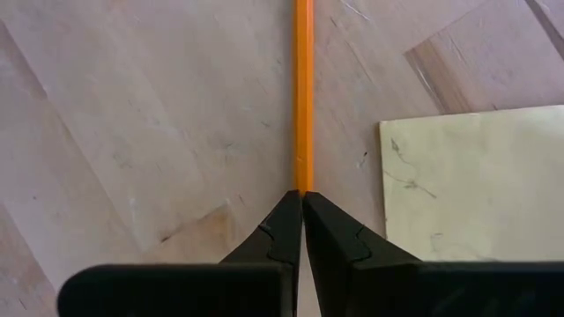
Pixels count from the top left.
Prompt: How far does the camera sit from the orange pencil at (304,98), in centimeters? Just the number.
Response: 10.8

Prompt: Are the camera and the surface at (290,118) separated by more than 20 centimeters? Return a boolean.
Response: false

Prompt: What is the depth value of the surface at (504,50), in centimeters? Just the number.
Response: 10.1

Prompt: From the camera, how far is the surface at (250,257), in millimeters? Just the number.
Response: 60

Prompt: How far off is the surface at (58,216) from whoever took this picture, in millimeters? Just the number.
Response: 125

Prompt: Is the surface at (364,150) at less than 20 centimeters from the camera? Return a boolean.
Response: true

